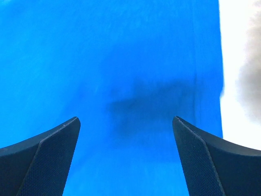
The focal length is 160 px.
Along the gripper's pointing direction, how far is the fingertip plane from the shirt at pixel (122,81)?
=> The forward distance from the fingertips along the gripper's axis to the shirt at pixel (122,81) is 5.1 centimetres.
